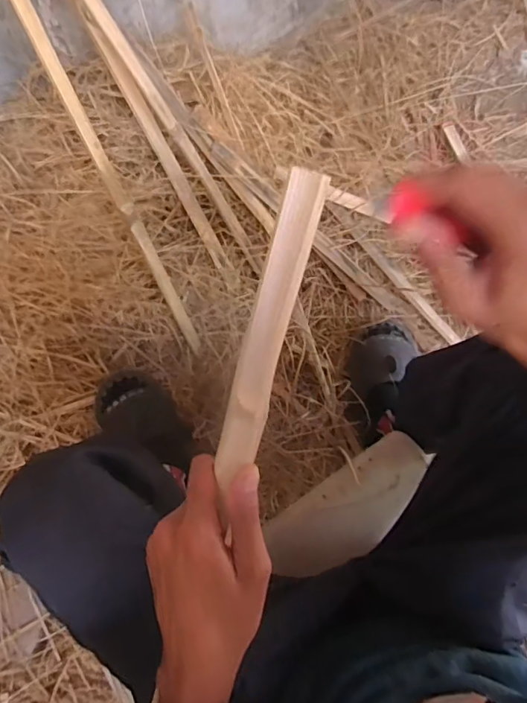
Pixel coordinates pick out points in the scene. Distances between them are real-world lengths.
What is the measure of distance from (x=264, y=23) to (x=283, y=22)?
0.058 meters

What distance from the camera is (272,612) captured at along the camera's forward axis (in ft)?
1.759

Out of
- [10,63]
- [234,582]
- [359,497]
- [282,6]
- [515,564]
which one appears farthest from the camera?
[282,6]

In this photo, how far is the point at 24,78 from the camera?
79.9 centimetres

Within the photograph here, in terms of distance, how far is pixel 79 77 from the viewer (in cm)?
81.0

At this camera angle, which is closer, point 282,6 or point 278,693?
point 278,693

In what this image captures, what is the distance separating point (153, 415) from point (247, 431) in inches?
22.82

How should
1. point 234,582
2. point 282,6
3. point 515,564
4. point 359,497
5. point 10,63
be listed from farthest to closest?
point 282,6 → point 10,63 → point 359,497 → point 515,564 → point 234,582

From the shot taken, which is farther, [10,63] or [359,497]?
[10,63]

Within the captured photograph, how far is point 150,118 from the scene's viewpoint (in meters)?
0.785

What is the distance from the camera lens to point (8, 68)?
77.8 centimetres

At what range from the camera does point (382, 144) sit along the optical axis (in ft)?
3.467

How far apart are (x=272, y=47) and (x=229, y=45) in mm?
113

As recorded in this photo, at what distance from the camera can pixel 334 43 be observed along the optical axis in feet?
3.672

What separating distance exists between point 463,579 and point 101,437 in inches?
22.87

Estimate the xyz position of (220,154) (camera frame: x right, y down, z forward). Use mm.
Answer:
(-73, -334, 846)

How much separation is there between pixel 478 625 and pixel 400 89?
1.041 metres

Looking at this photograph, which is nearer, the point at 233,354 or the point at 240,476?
the point at 240,476

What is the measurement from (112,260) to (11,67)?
32.8cm

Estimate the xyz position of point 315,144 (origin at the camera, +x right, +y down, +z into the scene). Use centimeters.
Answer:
(10.3, -41.2, 99.5)

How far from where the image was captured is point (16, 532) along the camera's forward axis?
1.356ft

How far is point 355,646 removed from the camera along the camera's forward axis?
1.739ft

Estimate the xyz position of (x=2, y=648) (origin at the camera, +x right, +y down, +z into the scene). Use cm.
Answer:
(-43.4, 49.3, 83.0)
